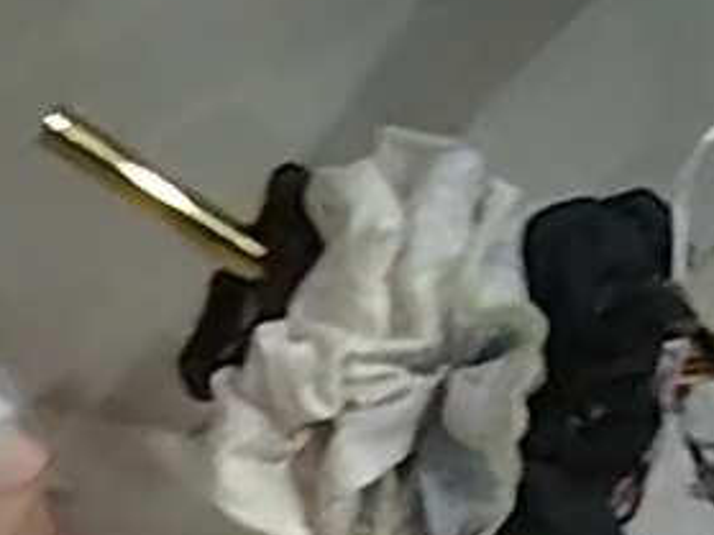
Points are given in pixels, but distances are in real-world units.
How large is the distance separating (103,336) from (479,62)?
6.82 inches

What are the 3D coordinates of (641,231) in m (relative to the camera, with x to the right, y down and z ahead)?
(0.068, -0.009, 0.366)

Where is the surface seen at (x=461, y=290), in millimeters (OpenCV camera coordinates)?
(23, 5, 339)

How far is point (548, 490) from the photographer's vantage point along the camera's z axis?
0.345m

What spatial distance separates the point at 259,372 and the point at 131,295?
0.164m

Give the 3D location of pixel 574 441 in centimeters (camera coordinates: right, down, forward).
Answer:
(4.9, 3.9, 34.2)

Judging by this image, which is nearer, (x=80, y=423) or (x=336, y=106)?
(x=336, y=106)

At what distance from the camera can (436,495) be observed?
0.345 m

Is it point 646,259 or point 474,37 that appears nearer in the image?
point 646,259

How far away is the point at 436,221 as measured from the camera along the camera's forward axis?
13.33 inches

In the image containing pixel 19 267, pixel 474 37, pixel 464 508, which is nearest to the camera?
pixel 464 508

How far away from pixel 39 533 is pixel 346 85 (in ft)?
0.623

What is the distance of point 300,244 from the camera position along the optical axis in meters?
0.353

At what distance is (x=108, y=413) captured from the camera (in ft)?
1.729

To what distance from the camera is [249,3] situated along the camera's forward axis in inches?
16.48

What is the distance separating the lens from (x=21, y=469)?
0.469 m

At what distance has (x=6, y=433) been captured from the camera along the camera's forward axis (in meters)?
0.460

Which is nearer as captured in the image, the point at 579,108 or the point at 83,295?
the point at 579,108

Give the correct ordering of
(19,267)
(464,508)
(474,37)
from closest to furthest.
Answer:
(464,508) < (474,37) < (19,267)

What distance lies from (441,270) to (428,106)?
9.5 centimetres

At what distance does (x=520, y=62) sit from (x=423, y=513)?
130 millimetres

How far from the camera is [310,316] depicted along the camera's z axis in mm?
343
